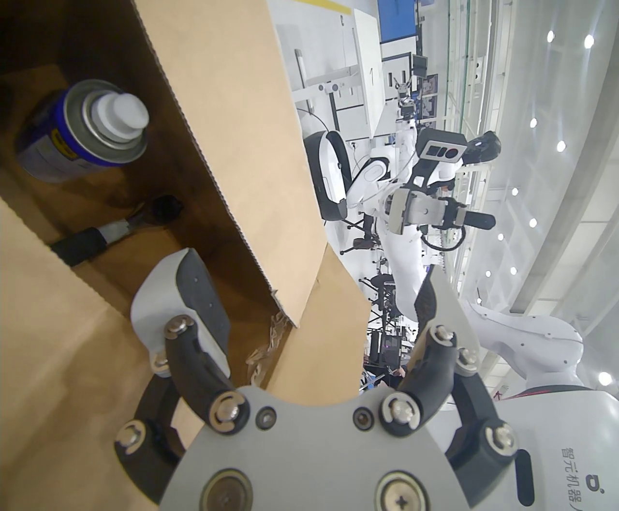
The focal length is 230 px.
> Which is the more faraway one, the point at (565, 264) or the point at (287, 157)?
The point at (565, 264).
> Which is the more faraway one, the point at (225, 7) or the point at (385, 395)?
The point at (225, 7).
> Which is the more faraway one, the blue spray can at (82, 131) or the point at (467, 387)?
The blue spray can at (82, 131).
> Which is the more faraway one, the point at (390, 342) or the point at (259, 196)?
The point at (390, 342).
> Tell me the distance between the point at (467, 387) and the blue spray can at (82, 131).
0.194 m.
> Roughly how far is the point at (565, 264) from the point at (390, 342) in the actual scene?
5.141 m.
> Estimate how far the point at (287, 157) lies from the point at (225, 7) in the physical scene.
0.091 m.
